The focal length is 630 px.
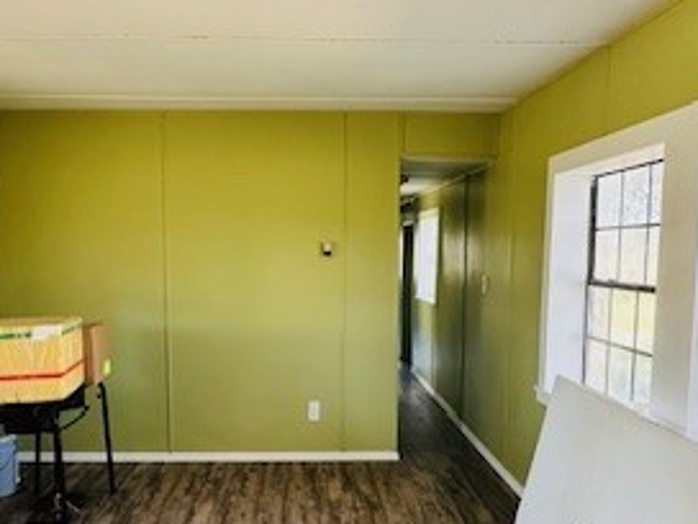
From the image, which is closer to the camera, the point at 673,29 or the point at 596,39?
the point at 673,29

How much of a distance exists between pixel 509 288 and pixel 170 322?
230cm

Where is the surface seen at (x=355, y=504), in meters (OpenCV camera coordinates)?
(0.02, 1.47, 3.69)

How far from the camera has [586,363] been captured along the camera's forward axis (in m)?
3.40

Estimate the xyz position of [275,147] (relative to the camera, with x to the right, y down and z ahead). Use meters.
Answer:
(-0.52, -0.75, 4.37)

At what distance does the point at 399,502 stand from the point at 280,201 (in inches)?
82.9

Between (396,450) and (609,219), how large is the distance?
2234 mm

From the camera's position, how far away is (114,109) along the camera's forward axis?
424cm

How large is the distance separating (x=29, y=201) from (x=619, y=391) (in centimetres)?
381

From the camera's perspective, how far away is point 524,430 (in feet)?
12.4

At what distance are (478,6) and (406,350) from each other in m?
6.01

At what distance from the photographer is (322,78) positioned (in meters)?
3.55

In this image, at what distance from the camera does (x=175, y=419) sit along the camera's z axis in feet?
14.2

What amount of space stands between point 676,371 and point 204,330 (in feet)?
9.81

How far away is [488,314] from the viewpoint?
463cm

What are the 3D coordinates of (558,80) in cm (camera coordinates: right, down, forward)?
(110, -94, 356)

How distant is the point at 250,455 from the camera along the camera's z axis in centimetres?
440

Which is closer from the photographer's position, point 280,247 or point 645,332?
point 645,332

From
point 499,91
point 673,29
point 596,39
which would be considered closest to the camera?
point 673,29

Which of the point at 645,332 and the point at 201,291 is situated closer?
the point at 645,332

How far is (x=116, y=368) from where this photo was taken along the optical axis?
431 centimetres

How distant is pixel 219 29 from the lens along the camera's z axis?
2744mm

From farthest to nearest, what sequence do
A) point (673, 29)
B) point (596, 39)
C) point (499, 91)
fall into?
point (499, 91) → point (596, 39) → point (673, 29)
